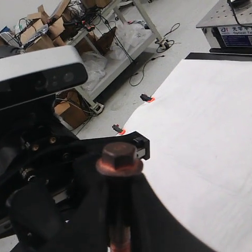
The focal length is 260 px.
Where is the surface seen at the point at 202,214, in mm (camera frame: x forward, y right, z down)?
(432, 123, 142)

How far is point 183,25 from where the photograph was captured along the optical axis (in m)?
2.641

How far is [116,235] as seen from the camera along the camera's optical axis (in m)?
0.106

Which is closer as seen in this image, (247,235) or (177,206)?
(247,235)

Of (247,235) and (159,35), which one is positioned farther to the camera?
(159,35)

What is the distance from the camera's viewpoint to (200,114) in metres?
0.585

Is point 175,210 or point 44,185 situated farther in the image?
point 175,210

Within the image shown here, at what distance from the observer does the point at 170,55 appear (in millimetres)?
2418

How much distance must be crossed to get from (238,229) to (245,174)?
0.089 meters

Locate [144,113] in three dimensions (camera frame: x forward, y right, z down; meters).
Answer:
(0.720, 0.051, -0.034)

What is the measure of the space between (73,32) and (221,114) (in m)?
2.062

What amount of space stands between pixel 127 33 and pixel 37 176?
104.44 inches

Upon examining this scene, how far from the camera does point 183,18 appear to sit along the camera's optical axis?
9.018ft

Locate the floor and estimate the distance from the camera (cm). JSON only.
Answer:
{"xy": [157, 46], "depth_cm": 269.7}

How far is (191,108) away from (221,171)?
19.4 cm

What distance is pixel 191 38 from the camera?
2.381 m

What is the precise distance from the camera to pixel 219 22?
0.707m

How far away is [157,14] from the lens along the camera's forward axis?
3268 mm
